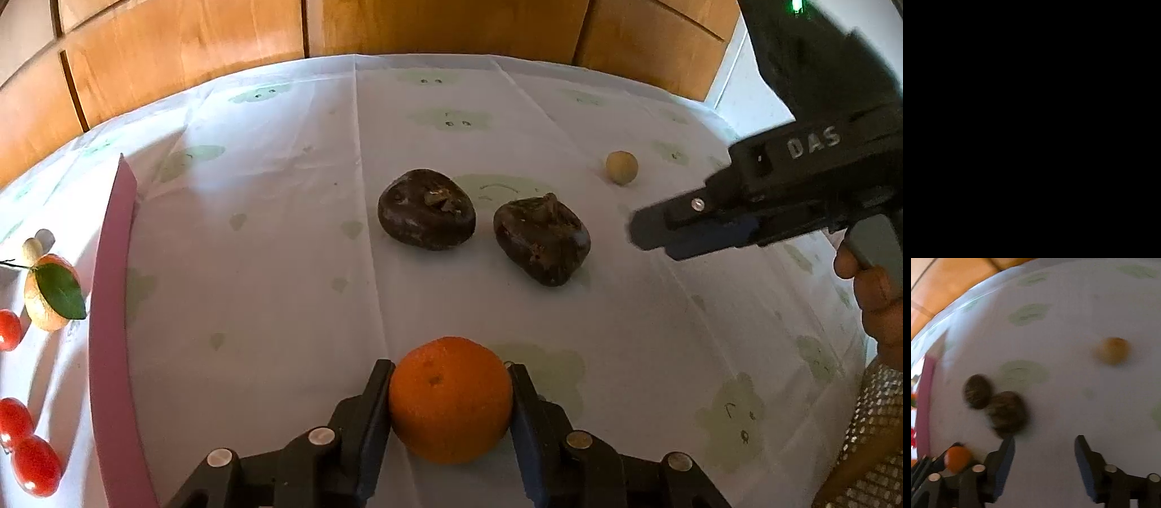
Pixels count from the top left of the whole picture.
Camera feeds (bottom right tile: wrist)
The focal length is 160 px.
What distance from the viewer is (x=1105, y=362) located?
5.53 inches

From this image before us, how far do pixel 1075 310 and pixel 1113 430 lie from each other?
14.7 centimetres

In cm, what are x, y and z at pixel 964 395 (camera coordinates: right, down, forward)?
(-9.1, 1.4, 18.2)

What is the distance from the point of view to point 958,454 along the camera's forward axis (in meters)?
0.158

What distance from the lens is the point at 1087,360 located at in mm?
150

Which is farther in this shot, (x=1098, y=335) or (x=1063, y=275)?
(x=1063, y=275)

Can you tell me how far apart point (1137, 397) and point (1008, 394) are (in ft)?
0.418

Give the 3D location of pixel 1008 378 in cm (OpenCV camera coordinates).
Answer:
(-3.5, -0.6, 18.9)

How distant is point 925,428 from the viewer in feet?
0.771

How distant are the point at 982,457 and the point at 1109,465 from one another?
15.1 cm

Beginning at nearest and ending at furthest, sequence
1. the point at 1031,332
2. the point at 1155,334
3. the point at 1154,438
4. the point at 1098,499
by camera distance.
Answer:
the point at 1098,499, the point at 1154,438, the point at 1155,334, the point at 1031,332

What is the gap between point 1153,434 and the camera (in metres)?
0.100

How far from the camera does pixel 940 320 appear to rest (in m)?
0.394

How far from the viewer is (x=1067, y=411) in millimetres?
143

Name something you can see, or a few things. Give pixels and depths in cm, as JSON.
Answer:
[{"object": "small tan fruit", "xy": [1110, 350], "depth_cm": 12.4}]

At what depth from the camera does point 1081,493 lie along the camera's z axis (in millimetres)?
109

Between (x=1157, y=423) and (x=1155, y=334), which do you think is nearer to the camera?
(x=1157, y=423)

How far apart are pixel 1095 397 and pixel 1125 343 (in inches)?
2.26
